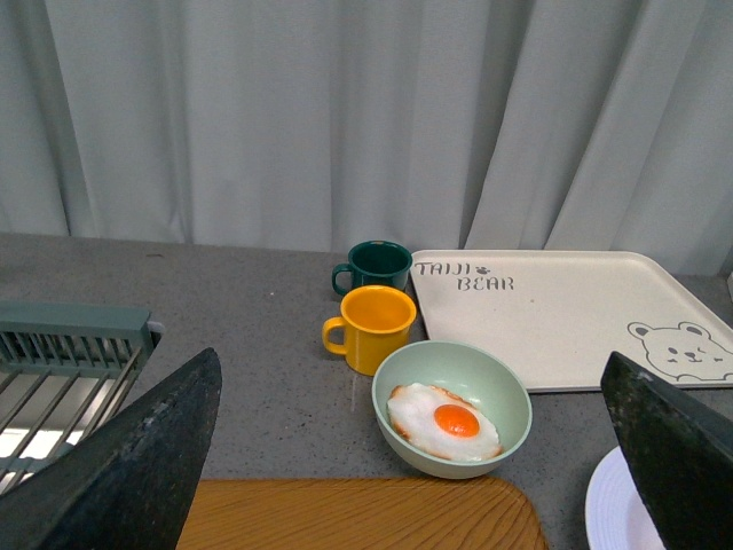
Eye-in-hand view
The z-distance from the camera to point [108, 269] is 62 cm.
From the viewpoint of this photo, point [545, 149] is 60 cm away.
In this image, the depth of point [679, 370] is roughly 50 cm.
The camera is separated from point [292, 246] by 68 cm.
